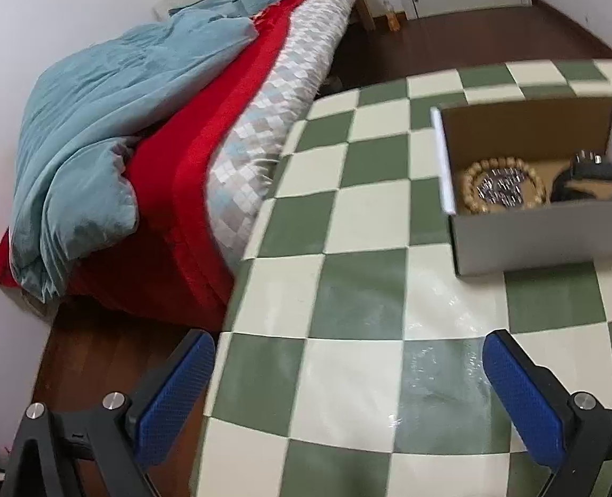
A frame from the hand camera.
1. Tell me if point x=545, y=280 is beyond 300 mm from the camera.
no
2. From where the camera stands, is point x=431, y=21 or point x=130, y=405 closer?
point x=130, y=405
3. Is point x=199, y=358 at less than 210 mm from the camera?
yes
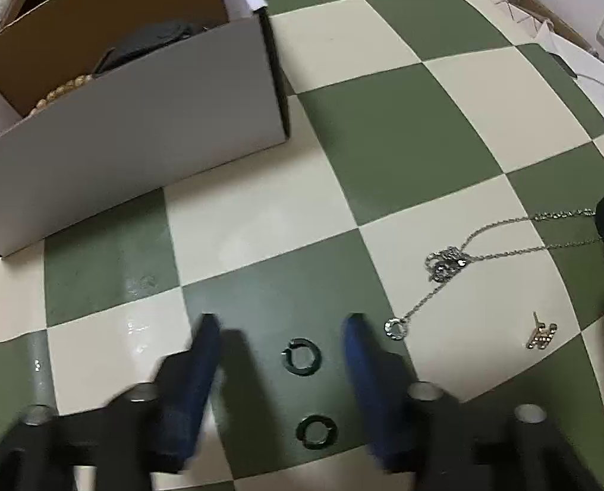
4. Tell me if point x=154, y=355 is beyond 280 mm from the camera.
no
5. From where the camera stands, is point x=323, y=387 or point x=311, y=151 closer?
point x=323, y=387
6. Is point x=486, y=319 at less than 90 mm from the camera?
no
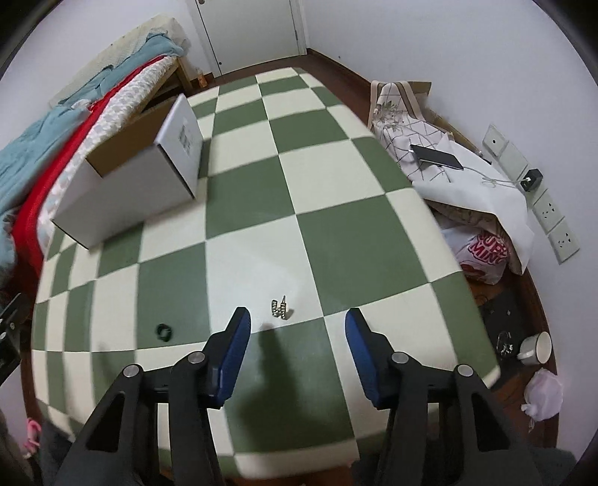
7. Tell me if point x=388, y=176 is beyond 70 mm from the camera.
yes
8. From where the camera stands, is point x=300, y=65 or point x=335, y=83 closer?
point x=335, y=83
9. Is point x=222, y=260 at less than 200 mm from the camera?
yes
